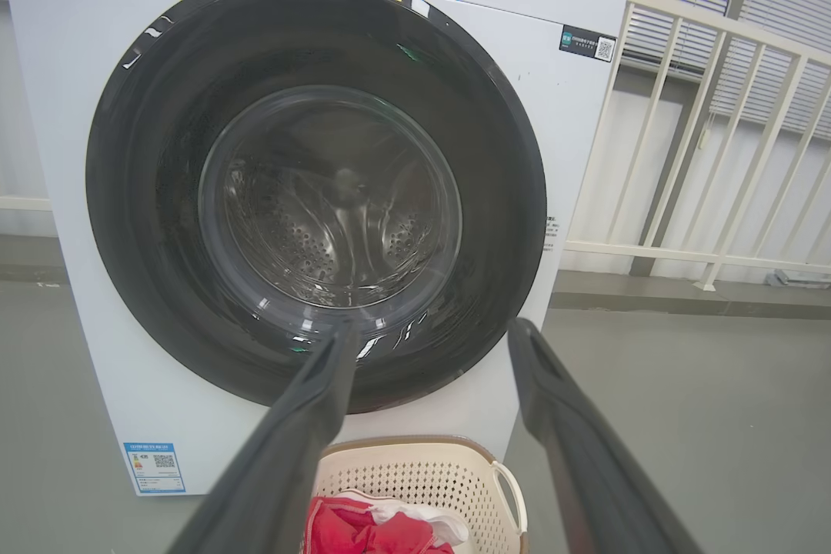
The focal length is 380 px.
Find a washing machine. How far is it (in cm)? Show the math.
Position in the image: (313, 155)
Edge pixels: (62, 247), (562, 247)
Span in the image = 562 - 62 = 500 px
True span ≈ 59.8 cm
Distance = focal length · true span / span in the image = 380 · 59.8 / 500 = 45.4 cm
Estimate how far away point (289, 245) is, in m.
0.495
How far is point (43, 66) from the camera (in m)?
0.330
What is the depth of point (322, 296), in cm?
52.4
